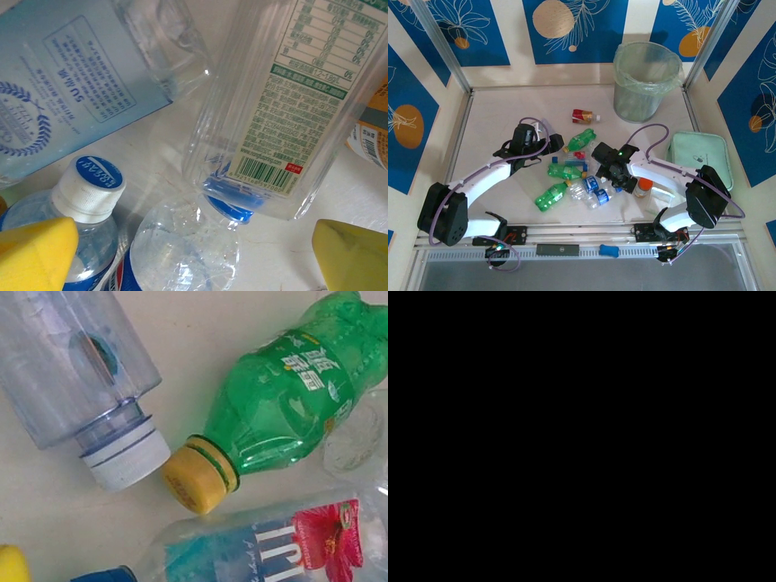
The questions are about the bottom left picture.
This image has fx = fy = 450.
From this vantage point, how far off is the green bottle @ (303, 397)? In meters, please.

0.20m or so.

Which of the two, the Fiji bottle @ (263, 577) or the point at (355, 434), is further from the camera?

The point at (355, 434) is farther.

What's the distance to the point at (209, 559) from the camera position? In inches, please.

Its depth is about 7in.

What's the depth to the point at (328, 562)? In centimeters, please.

Roughly 20cm.

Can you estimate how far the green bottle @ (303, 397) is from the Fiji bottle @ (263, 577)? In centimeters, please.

That's roughly 8cm.

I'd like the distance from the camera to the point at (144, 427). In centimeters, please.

Roughly 18cm.

